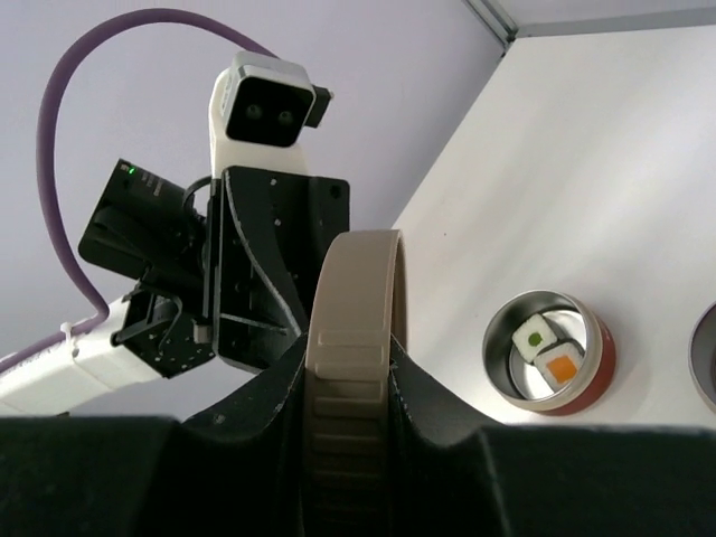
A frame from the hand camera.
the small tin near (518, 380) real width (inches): 4.7
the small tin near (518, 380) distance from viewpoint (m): 0.450
